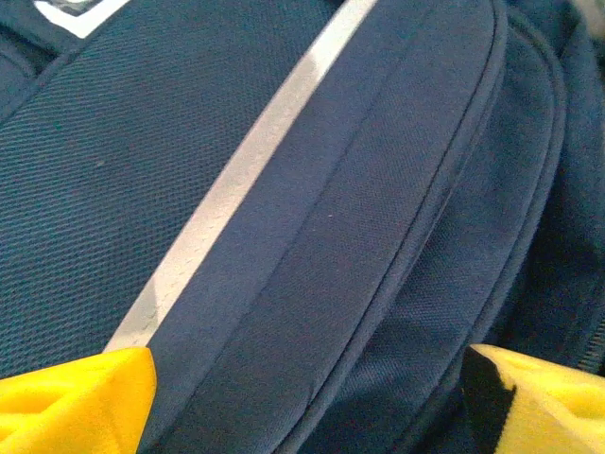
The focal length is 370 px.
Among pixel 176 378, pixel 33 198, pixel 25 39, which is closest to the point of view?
pixel 176 378

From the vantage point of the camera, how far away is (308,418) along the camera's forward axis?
0.317 feet

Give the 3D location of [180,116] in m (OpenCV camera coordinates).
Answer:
(-0.042, -0.040, 0.132)

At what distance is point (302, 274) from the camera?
0.108 meters

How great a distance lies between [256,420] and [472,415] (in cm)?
5.3

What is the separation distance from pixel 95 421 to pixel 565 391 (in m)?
0.091

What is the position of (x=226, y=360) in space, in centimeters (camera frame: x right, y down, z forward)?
(-1.9, 3.6, 10.1)

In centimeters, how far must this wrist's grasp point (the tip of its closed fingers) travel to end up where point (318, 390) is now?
1.0

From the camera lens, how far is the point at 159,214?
11.9cm

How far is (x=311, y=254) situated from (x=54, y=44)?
0.146 meters

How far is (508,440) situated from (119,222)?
117 millimetres

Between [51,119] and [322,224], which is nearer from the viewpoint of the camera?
[322,224]

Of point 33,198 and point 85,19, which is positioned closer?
point 33,198

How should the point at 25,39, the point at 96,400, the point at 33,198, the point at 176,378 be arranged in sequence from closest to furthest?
the point at 96,400, the point at 176,378, the point at 33,198, the point at 25,39

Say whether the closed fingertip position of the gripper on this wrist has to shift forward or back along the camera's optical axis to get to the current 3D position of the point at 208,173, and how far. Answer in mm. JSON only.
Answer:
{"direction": "forward", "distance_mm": 29}

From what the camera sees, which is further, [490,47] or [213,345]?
[490,47]

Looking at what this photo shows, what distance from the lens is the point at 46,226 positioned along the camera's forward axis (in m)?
0.120

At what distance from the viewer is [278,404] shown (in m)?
0.097

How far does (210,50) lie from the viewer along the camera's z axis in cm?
14.3

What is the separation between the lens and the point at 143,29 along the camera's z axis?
14.9cm

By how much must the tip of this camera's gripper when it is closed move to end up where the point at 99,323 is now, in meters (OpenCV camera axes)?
(-0.059, -0.007, 0.015)

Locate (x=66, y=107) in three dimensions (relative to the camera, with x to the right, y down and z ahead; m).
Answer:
(-0.086, -0.045, 0.138)

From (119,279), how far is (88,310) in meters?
0.012

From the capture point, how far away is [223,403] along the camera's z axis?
98 mm

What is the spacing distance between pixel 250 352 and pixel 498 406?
0.060 meters

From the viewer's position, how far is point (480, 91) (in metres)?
0.125

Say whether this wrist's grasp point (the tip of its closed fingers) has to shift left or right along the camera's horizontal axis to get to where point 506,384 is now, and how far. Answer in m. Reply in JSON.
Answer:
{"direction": "right", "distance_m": 0.039}
